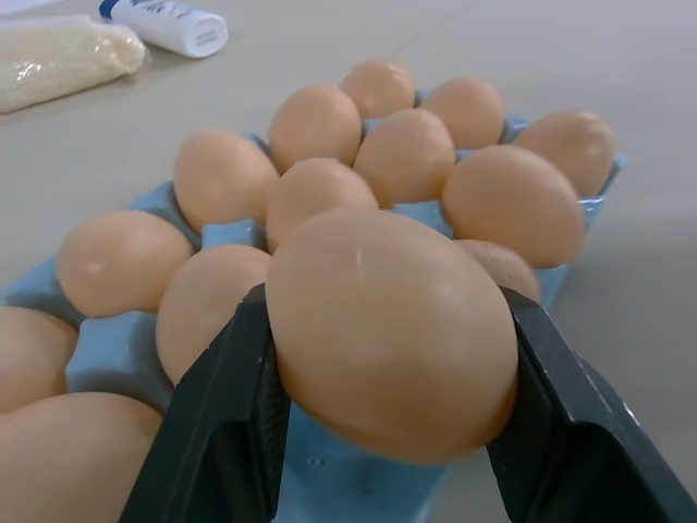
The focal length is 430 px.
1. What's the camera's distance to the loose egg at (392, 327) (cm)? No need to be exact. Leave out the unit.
7
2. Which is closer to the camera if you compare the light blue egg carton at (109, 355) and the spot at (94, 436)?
spot at (94, 436)
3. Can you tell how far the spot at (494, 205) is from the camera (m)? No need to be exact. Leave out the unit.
0.14
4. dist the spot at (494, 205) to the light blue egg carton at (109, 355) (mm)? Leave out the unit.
121
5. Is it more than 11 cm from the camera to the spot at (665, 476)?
Nope
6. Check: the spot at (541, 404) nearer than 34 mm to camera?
Nope
